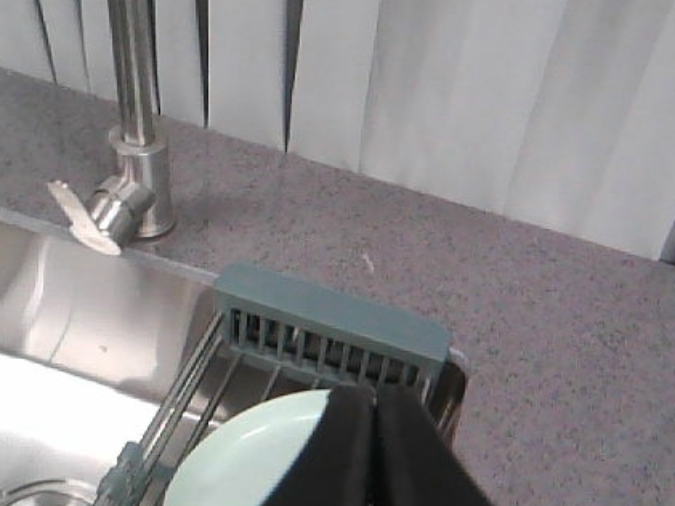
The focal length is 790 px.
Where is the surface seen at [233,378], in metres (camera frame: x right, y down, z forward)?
(-0.087, 0.105, 0.668)

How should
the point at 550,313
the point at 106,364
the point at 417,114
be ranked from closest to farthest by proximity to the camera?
the point at 550,313, the point at 417,114, the point at 106,364

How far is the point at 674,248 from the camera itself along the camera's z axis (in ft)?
2.31

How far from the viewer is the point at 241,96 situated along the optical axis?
2.404 ft

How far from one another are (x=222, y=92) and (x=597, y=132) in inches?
13.26

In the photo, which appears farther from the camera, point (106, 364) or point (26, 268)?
point (106, 364)

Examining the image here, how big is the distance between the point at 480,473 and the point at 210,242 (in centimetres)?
28.9

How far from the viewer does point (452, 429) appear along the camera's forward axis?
0.57m

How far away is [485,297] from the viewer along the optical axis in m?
0.66

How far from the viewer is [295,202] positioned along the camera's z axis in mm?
714

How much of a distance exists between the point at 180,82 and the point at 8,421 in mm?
349

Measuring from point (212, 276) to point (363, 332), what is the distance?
0.437 feet

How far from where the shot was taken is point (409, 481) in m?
0.09

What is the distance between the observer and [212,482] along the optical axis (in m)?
0.59

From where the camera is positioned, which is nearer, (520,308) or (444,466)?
(444,466)

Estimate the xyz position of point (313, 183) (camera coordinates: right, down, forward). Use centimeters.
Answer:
(-2.2, -6.5, 73.5)

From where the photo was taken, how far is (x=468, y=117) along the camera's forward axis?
676 millimetres

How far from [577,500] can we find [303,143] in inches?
15.67

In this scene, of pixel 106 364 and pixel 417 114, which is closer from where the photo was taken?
pixel 417 114

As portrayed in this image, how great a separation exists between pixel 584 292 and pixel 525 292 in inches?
2.08

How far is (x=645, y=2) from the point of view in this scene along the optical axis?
0.57 m

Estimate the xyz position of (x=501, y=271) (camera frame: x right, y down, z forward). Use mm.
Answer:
(141, 16, 679)

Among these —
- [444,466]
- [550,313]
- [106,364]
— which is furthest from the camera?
[106,364]
